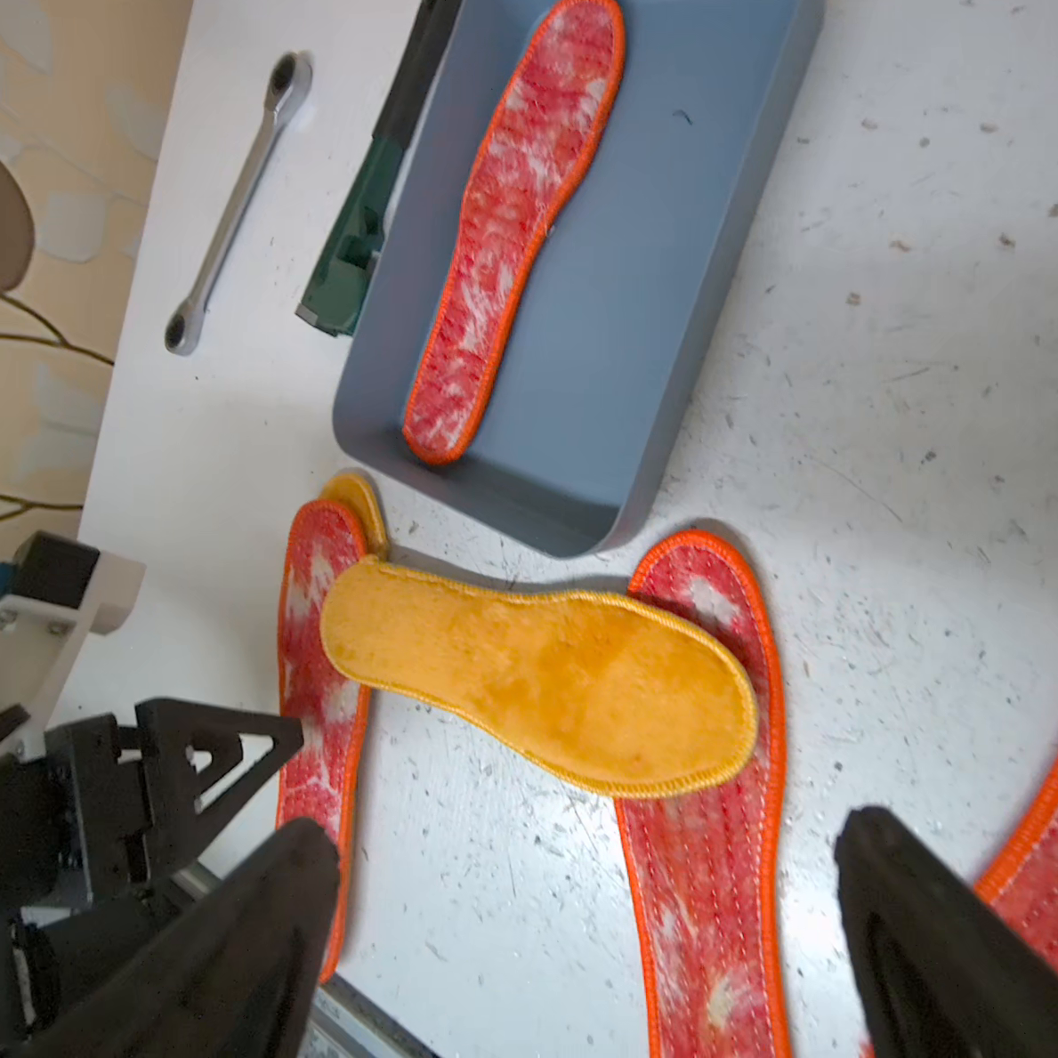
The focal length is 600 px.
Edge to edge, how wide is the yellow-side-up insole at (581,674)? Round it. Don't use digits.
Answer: Seven centimetres.
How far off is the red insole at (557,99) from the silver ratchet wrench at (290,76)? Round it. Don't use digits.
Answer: Twenty-six centimetres.
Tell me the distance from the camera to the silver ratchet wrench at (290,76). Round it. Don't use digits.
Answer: Forty-four centimetres.
